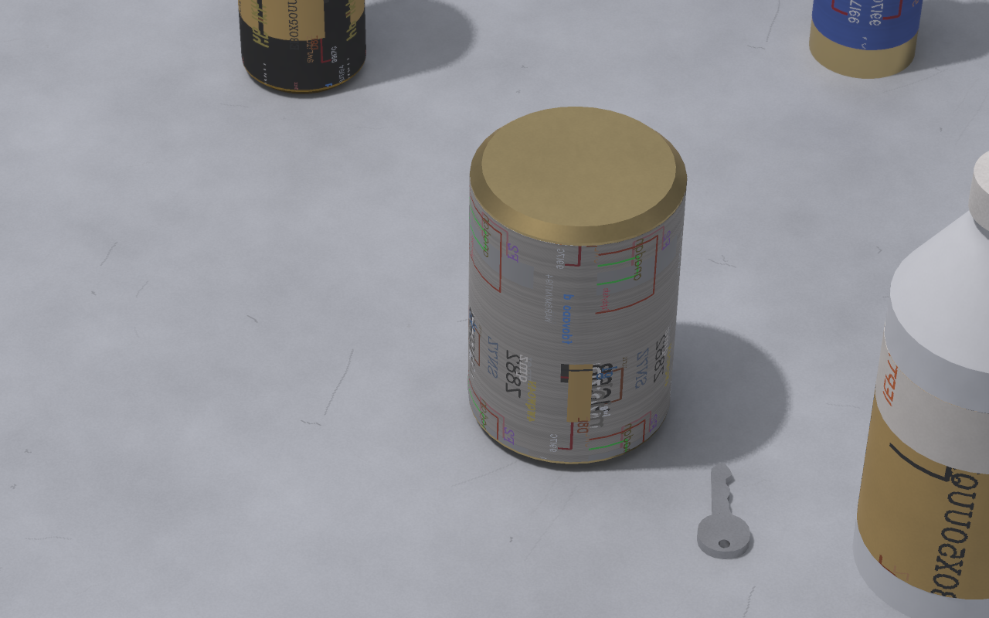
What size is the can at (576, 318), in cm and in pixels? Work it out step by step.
Physical span ~ 12.6 cm
Opposite edges: (576, 463), (578, 107)
Span in the image = sqrt((578 - 576)**2 + (463 - 107)**2) = 356 px
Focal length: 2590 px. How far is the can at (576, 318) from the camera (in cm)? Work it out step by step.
Distance = focal length * physical span / span in the image = 2590 * 12.6 / 356 = 91.7 cm
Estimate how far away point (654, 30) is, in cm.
113.0
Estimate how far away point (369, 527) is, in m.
0.90
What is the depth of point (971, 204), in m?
0.79
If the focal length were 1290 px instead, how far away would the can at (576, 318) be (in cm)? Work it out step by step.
Distance = focal length * physical span / span in the image = 1290 * 12.6 / 356 = 45.7 cm
